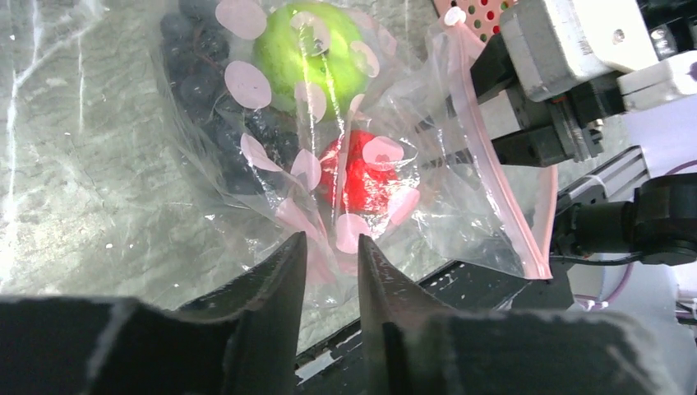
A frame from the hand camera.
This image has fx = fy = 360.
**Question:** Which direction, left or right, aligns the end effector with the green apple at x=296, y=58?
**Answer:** Left.

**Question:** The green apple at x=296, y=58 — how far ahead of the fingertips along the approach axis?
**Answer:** About 107mm along the axis.

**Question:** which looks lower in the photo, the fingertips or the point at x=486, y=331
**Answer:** The point at x=486, y=331 is lower in the photo.

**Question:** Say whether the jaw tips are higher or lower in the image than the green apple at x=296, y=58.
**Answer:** The jaw tips are lower in the image.

